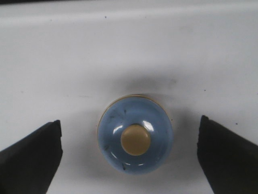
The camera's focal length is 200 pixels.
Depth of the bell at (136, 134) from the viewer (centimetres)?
13.6 centimetres
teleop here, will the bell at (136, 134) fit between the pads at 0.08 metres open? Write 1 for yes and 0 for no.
1
